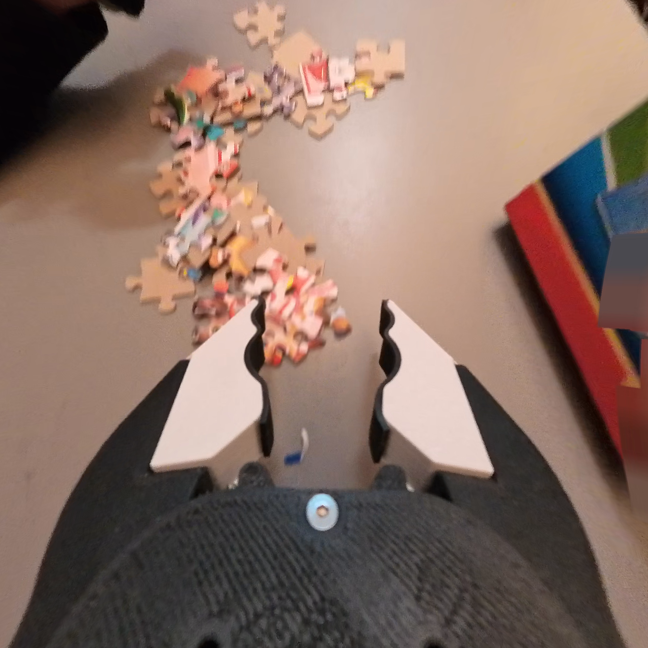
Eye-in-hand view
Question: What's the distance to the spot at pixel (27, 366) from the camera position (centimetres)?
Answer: 18.8

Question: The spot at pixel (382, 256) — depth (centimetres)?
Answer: 19.2

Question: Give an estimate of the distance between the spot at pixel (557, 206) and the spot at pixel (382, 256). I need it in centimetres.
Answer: 9.9

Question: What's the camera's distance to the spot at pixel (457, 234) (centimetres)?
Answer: 19.2

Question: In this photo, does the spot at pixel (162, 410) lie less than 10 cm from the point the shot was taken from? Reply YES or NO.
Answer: YES

